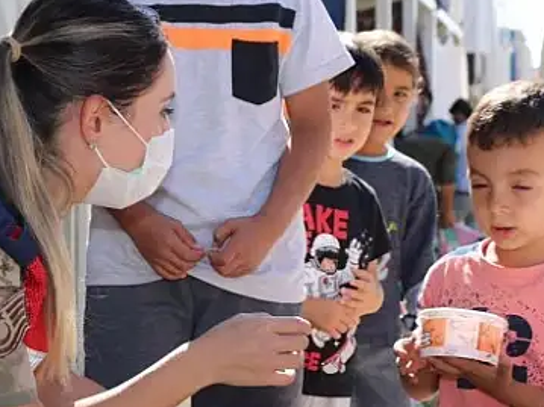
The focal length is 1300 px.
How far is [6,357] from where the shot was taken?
7.55ft

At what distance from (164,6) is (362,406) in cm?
190

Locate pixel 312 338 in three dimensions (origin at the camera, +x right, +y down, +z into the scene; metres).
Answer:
(0.13, 0.44, 4.24)

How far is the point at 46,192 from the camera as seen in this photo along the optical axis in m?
2.42

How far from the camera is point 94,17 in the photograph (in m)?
2.54

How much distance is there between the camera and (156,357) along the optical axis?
3.28 m

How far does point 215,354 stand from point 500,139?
109 cm

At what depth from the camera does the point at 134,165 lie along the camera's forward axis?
8.86 feet

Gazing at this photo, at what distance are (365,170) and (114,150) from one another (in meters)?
2.20

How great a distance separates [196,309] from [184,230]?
0.24 m

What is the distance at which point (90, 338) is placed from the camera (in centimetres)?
341

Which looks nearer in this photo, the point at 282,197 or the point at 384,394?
the point at 282,197

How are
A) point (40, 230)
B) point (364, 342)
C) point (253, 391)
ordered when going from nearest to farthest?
point (40, 230) → point (253, 391) → point (364, 342)

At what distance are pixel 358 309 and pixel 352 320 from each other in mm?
51

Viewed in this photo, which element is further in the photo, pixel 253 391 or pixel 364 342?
pixel 364 342

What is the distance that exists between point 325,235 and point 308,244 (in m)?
0.06

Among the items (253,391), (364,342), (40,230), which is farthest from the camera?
(364,342)

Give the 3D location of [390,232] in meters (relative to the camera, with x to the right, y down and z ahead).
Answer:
(0.43, 0.10, 4.67)

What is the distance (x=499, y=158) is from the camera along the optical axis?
3.28m

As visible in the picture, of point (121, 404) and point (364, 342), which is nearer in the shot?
point (121, 404)

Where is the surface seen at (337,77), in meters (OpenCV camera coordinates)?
(0.22, -0.43, 4.38)

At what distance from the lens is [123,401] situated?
251cm

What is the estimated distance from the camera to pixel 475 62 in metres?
22.5
